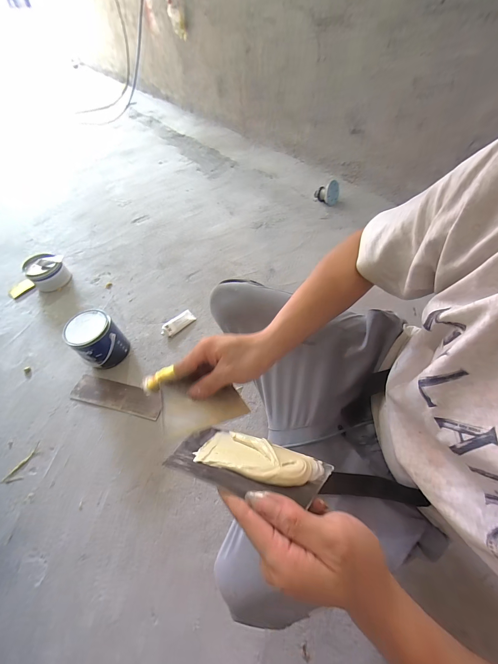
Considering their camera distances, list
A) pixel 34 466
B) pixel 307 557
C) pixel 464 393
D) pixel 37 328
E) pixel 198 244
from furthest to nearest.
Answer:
pixel 198 244 → pixel 37 328 → pixel 34 466 → pixel 464 393 → pixel 307 557

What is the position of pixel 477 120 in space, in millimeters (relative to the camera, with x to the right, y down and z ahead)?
(842, -779, 972)

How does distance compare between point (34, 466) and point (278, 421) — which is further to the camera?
point (34, 466)

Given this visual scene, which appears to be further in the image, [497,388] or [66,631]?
[66,631]

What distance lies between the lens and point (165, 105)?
206.3cm

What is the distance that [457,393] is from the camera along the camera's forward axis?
244 mm

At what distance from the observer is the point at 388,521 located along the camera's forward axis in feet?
1.285

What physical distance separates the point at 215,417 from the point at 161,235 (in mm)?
1245

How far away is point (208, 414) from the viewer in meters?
0.311

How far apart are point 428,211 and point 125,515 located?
884 mm

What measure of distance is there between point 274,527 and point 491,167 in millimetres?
314

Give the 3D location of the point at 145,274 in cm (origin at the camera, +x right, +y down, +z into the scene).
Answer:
(-46.7, -26.1, 118.5)

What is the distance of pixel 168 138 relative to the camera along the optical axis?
1.874 metres

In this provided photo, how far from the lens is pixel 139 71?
202.9cm

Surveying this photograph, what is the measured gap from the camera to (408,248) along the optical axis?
0.991 feet

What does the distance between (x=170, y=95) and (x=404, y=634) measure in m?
2.733

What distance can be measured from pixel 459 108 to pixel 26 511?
1.907 m

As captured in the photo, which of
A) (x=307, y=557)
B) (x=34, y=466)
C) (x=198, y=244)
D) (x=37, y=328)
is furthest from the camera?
(x=198, y=244)

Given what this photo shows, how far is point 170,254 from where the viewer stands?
1238mm

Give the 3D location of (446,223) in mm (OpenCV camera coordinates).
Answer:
(171, -94, 228)

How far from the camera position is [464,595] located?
0.552 m

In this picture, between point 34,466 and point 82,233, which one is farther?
point 82,233

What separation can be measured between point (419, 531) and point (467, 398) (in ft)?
0.930
